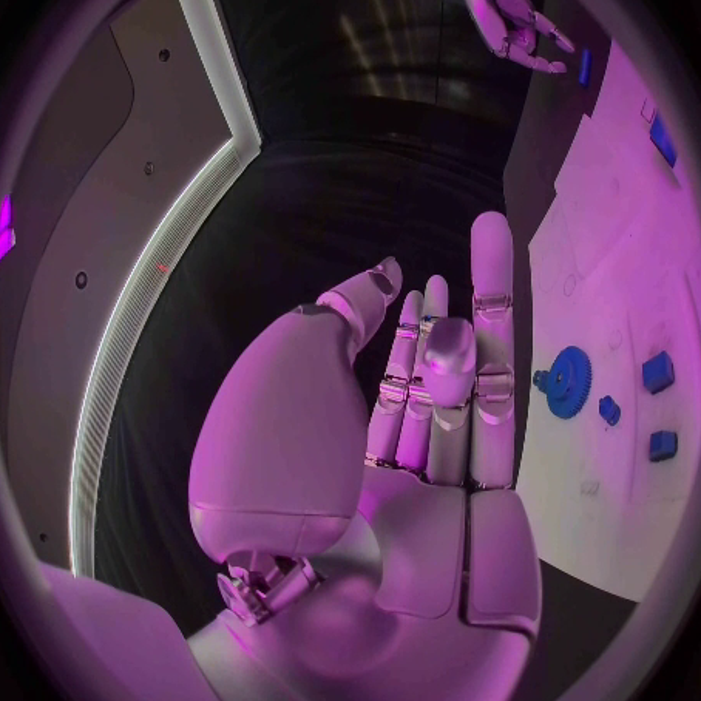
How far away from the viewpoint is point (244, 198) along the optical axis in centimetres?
98.4

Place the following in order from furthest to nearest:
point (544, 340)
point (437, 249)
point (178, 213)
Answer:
point (178, 213) > point (437, 249) > point (544, 340)

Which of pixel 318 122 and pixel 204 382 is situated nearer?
pixel 204 382

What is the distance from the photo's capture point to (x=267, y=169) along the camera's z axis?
3.369 feet

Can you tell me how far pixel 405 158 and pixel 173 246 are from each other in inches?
52.29

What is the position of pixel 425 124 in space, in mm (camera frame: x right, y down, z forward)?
(361, -879, 755)

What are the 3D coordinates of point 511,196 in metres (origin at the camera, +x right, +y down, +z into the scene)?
(0.463, -0.352, 0.435)

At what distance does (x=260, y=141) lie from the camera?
112.5 centimetres

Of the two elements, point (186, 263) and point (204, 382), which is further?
point (186, 263)

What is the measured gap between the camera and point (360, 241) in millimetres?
727

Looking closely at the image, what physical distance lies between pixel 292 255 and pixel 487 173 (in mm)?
940

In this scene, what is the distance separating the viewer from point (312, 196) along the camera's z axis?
33.61 inches

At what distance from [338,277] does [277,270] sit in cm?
25.9

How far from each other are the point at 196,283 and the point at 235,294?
12.34 inches

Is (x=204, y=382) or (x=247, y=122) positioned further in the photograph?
(x=247, y=122)

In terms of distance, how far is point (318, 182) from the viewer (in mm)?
876

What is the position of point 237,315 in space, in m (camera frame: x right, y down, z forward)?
(-0.446, -0.107, 0.757)

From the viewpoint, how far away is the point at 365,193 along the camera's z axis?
31.32 inches

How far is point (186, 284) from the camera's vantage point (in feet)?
2.92

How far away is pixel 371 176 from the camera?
82.1cm

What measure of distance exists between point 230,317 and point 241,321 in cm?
6.7

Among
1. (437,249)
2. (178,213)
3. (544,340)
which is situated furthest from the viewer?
(178,213)

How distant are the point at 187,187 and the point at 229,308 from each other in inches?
31.81
